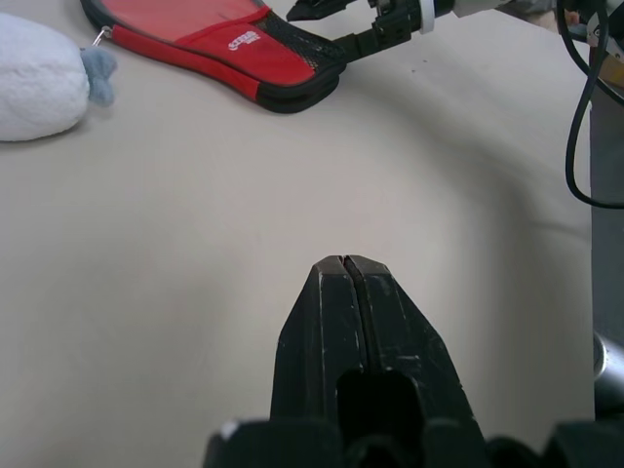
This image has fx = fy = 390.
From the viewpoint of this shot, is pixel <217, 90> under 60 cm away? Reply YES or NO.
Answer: YES.
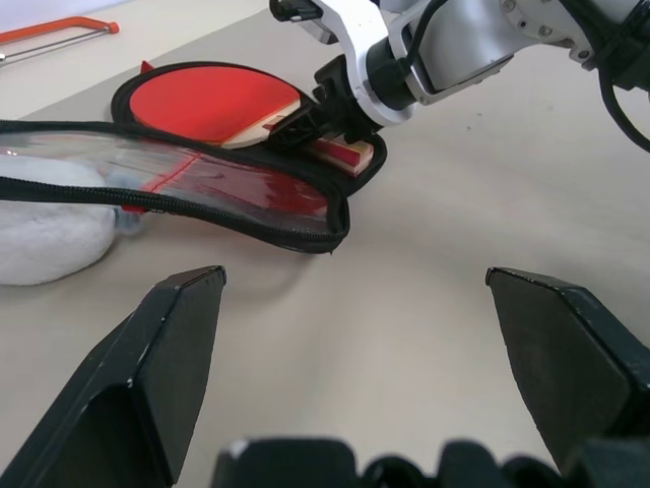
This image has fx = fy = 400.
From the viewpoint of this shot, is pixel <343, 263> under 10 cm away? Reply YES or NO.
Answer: NO.
